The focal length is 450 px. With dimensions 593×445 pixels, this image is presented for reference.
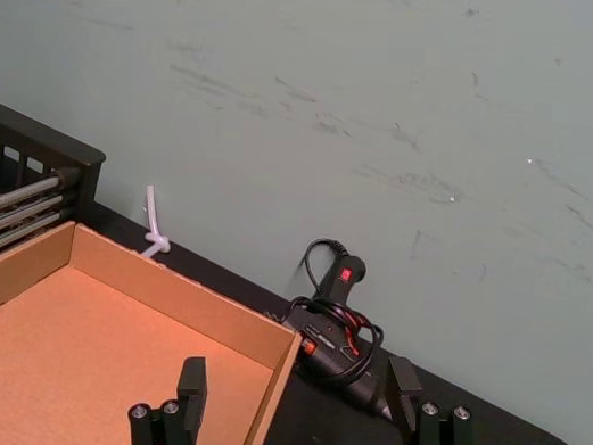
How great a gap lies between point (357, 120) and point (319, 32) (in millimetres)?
74

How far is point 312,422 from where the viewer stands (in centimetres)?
30.9

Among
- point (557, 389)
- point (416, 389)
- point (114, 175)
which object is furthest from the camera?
point (114, 175)

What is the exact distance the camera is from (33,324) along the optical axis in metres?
0.29

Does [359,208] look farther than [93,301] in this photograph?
Yes

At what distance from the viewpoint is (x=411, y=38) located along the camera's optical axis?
340 mm

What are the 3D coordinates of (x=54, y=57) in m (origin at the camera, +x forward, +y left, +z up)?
(0.427, 0.234, 0.160)

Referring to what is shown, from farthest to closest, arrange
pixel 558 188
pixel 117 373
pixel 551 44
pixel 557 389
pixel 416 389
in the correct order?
1. pixel 557 389
2. pixel 558 188
3. pixel 551 44
4. pixel 117 373
5. pixel 416 389

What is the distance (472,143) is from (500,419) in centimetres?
23.9

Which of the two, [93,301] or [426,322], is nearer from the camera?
[93,301]

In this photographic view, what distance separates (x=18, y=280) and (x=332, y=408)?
0.24 metres

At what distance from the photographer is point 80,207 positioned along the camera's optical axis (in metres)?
0.34

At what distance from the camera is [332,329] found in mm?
346

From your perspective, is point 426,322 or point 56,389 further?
point 426,322

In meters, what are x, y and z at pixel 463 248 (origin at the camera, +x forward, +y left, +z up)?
(0.379, -0.140, -0.022)

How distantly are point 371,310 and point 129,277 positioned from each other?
8.56 inches

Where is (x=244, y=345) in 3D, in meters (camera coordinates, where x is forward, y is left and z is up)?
(0.337, 0.040, -0.094)

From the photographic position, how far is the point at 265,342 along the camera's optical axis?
0.33m

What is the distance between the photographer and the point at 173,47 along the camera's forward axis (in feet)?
1.28

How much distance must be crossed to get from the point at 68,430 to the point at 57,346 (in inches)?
2.52

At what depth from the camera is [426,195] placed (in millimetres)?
373

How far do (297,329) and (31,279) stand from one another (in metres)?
0.20

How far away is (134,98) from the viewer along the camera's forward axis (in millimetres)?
416
